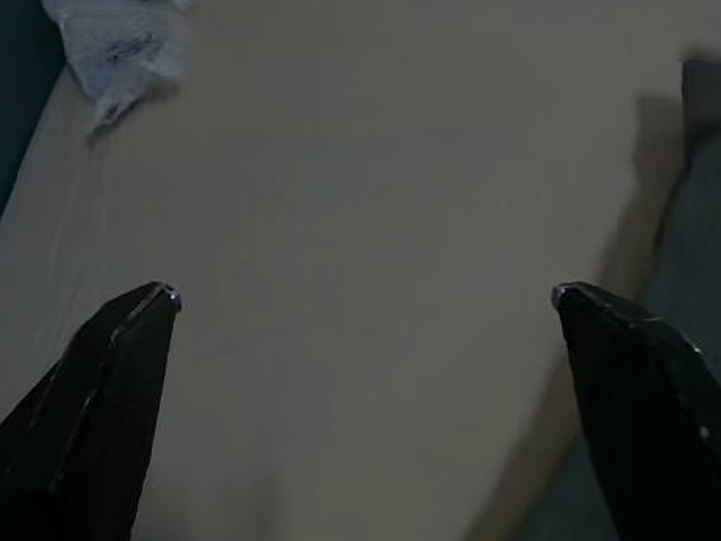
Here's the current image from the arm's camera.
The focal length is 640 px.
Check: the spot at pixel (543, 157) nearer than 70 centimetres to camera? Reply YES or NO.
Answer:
YES
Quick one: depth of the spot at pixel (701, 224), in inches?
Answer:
14.0 inches
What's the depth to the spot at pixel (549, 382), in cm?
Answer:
40.8 centimetres
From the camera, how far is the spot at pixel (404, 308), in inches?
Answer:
18.2 inches
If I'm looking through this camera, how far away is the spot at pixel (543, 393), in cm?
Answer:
40.5 centimetres
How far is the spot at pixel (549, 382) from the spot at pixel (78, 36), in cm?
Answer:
62.0 centimetres
